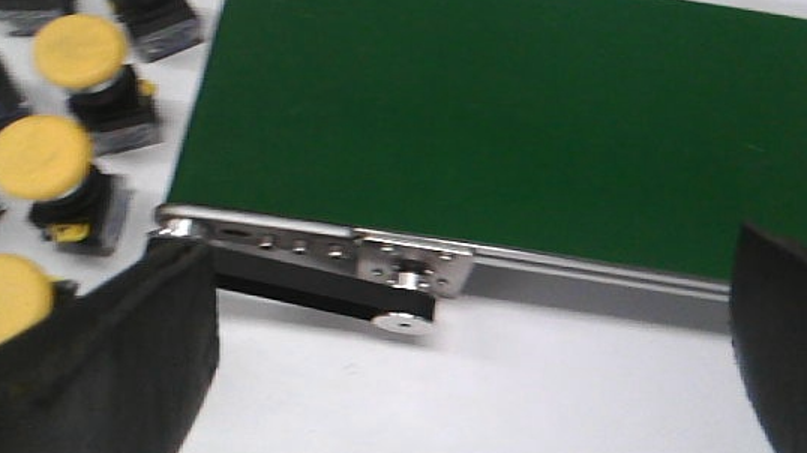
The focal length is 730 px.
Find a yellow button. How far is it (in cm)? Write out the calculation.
Pixel: (41, 152)
Edges: (42, 116), (42, 200)
Apparent size = 200 − 116 = 84 px
Physical size ≈ 3.5 cm
Depth = focal length × physical size ÷ apparent size = 730 × 3.5 ÷ 84 = 30.4 cm
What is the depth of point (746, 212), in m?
0.333
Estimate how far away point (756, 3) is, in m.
0.483
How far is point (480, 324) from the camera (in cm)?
36.1
